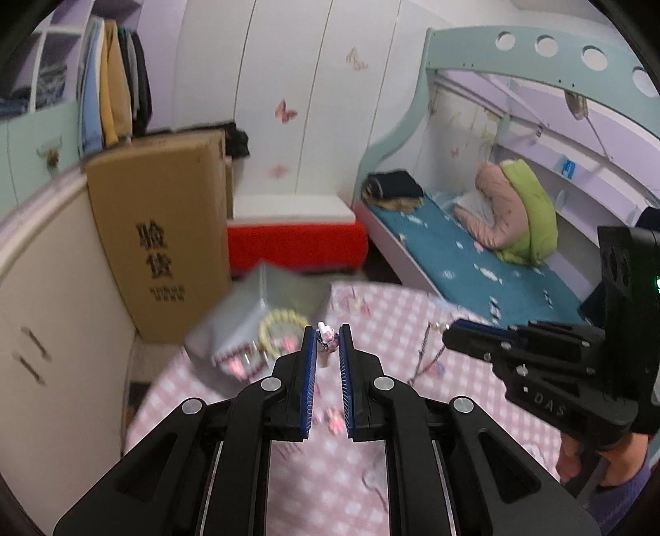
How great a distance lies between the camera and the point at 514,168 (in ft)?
3.716

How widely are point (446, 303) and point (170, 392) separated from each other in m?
0.411

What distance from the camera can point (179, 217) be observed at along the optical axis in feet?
2.184

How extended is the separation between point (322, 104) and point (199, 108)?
66.2cm

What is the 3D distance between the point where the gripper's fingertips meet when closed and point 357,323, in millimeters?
208

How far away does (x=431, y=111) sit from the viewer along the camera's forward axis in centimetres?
131.2

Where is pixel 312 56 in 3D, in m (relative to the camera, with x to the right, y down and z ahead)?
(-0.068, -1.146, 0.970)

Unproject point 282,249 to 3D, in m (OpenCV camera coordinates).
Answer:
(-0.218, -0.130, 1.277)

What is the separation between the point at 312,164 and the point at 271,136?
298 millimetres

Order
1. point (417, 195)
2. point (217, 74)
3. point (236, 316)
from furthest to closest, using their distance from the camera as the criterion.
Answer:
1. point (417, 195)
2. point (217, 74)
3. point (236, 316)

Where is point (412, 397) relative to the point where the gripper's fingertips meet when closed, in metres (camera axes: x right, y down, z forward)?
(0.027, 0.003, -0.062)

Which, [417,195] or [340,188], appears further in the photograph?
[340,188]

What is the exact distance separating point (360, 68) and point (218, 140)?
0.977 m

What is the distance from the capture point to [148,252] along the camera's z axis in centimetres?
69.8

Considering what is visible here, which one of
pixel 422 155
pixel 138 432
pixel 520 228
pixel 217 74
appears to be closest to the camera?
pixel 138 432

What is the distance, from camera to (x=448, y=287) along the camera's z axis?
905 millimetres

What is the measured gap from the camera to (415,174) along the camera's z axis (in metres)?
1.599

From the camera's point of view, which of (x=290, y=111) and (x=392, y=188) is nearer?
(x=290, y=111)

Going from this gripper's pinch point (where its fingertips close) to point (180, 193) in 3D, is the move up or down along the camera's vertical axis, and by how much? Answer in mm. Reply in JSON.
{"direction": "up", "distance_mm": 267}

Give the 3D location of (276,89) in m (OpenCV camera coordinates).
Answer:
(-0.256, -0.963, 1.054)

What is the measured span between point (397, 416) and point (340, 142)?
1518 millimetres

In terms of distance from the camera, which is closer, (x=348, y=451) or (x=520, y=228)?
(x=348, y=451)

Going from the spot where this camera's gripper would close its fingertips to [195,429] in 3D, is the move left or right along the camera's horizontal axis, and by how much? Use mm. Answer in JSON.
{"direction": "left", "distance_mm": 36}

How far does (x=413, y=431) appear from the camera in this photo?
5.6cm

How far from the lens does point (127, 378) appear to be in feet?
2.451

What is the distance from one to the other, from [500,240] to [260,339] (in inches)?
55.21

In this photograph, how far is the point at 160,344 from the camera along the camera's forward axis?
96.3 cm
